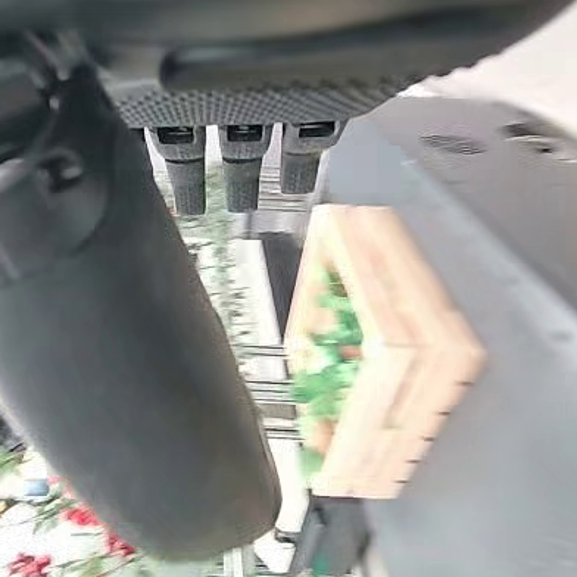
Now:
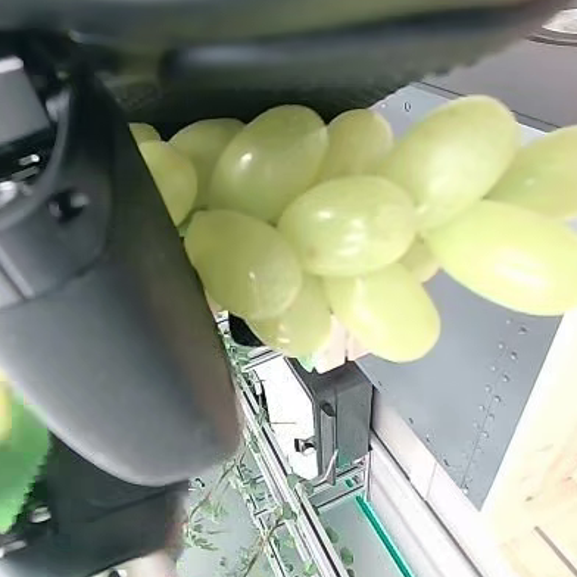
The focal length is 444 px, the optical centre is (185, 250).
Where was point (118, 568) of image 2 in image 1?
out of view
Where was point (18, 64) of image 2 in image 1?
moved
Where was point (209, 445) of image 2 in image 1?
moved
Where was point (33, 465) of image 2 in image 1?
out of view
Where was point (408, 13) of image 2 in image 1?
on the gripper
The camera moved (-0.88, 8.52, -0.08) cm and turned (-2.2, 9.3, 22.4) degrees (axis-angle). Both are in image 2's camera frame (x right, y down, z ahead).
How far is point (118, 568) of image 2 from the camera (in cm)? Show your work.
In image 1: out of view, so can't triangulate
Depth ≈ 13.8 cm
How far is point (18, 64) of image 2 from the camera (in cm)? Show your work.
In image 1: it moved, so can't triangulate
Depth ≈ 4.9 cm
